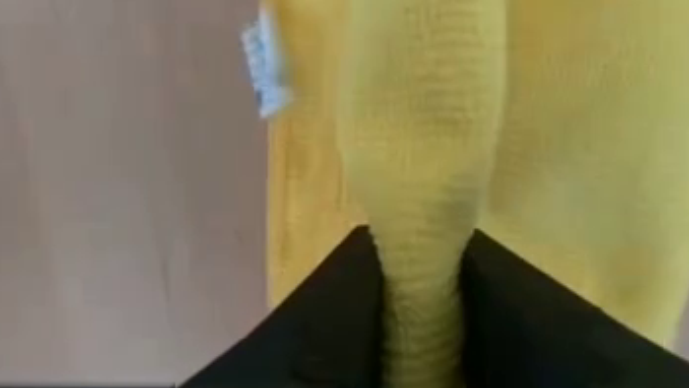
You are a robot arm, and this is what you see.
closest between the spot at x=443, y=365 and the spot at x=597, y=148:
the spot at x=443, y=365
more remote of the spot at x=235, y=22 and the spot at x=14, y=274:
the spot at x=14, y=274
the spot at x=308, y=253 depth value:
6.1 inches
Distance (the spot at x=597, y=148, the spot at x=443, y=365):
2.5 inches
the spot at x=105, y=119 depth estimate:
7.0 inches
